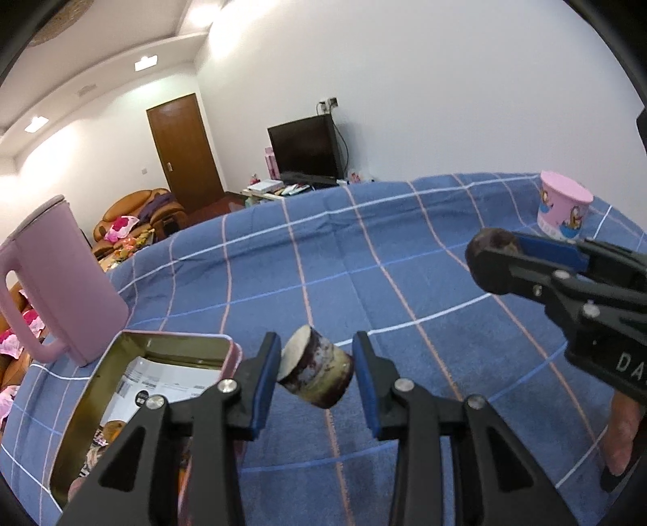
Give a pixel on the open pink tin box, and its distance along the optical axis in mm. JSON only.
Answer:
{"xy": [121, 389], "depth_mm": 170}

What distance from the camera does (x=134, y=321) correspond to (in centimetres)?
27.7

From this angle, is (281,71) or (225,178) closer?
(281,71)

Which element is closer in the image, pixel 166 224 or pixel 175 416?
pixel 175 416

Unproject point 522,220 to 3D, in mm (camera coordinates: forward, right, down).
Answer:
(288, 332, -91)

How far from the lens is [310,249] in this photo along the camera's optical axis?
300 mm

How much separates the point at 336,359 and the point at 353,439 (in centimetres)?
6.9

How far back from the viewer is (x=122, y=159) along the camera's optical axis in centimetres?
263.5

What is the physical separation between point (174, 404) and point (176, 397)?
138mm

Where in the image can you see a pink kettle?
(57, 279)

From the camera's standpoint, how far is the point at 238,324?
238 millimetres

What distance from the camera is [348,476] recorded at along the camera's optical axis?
10.9cm

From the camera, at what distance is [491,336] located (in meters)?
0.16

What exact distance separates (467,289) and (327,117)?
1.44 meters

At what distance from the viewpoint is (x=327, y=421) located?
14.3 centimetres

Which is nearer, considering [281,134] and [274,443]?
[274,443]

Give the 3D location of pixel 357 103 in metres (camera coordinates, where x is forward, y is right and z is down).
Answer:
(1.197, 0.242, -1.034)

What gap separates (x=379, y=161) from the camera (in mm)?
1333

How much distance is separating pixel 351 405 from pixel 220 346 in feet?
0.35
